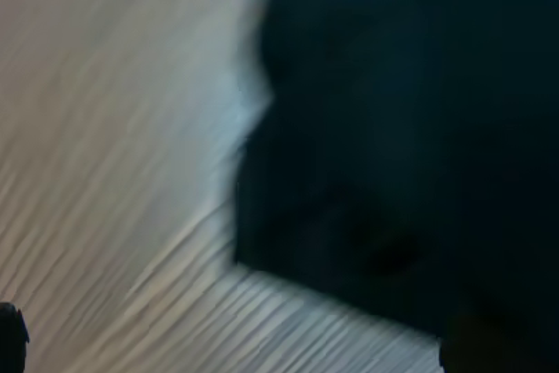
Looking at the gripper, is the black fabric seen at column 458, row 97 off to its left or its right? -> right
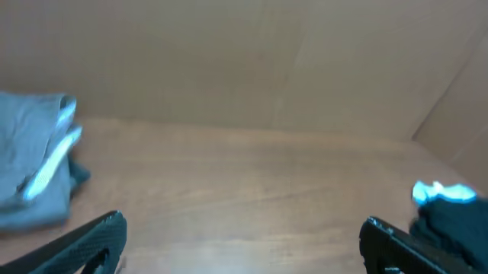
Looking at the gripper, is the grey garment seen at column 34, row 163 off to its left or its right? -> left
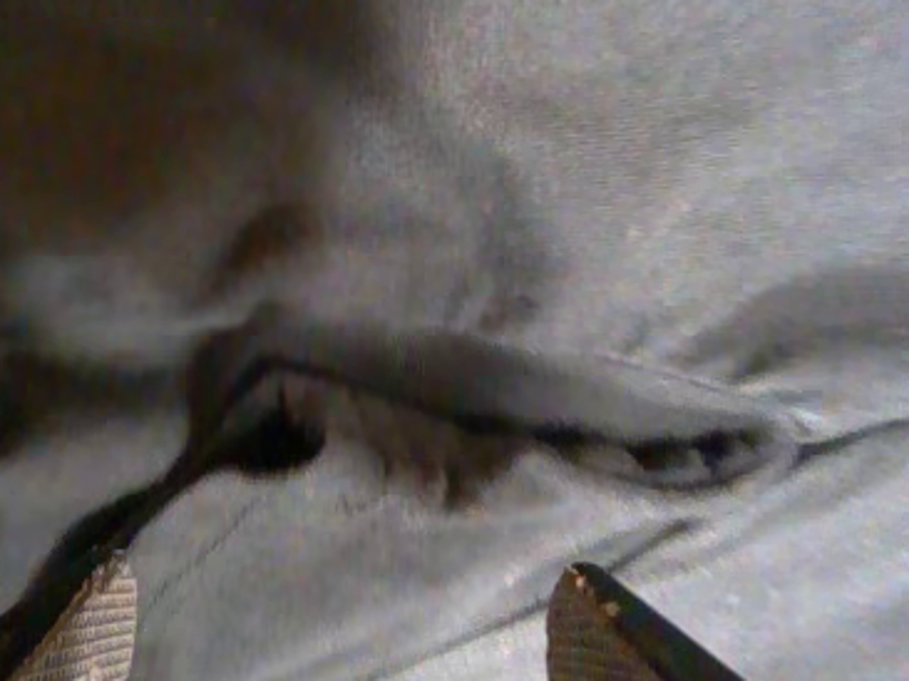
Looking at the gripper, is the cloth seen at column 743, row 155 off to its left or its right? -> right
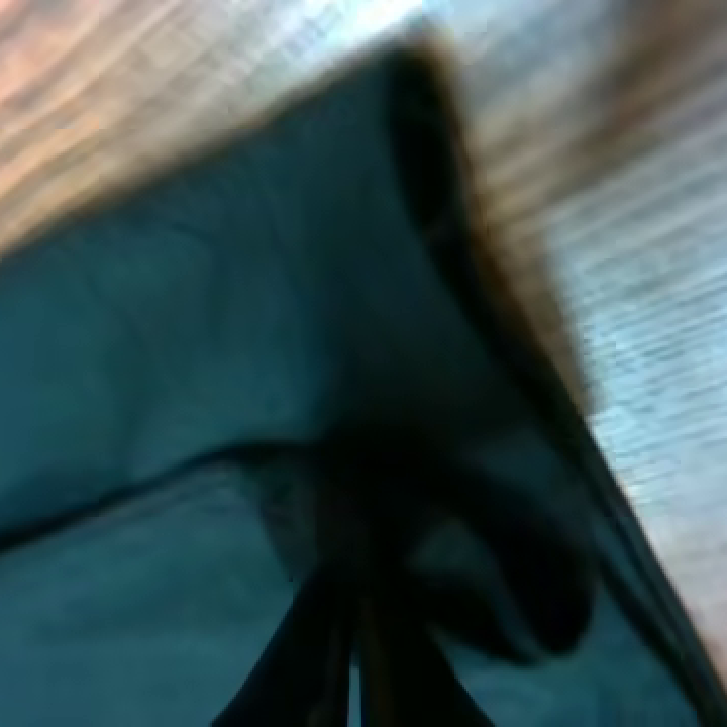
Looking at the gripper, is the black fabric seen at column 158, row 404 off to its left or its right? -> left
